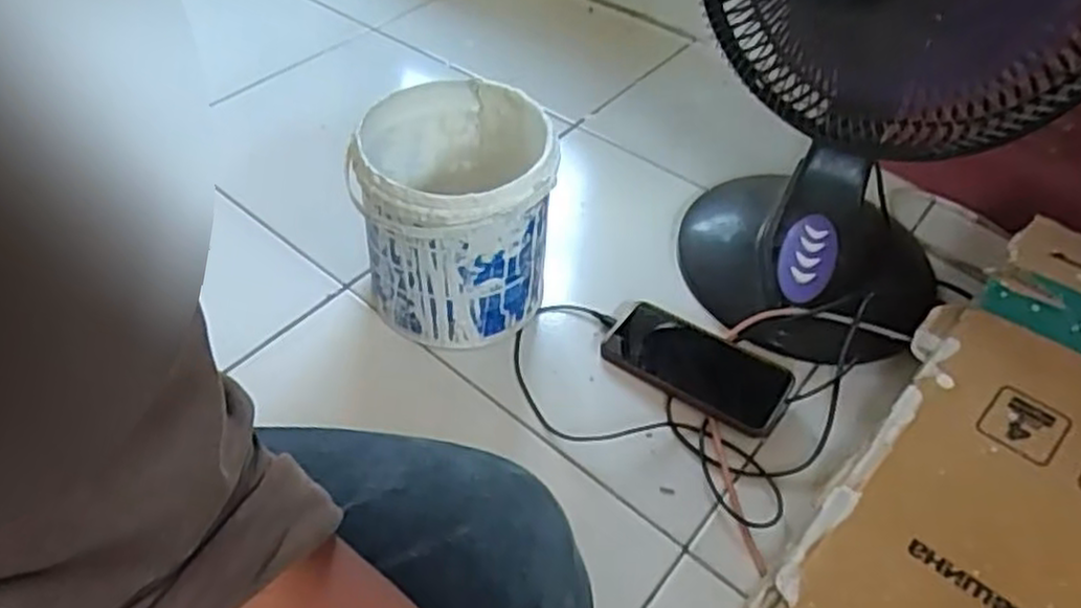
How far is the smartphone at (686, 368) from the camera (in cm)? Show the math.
Edge pixels: (610, 328), (783, 411)
Physical size across the view ≈ 17.9 cm
Size in pixels = sqrt((783 - 610)^2 + (411 - 328)^2) = 192 px
Focal length ≈ 770 px
Depth = focal length * physical size / size in pixels = 770 * 17.9 / 192 = 71.8 cm
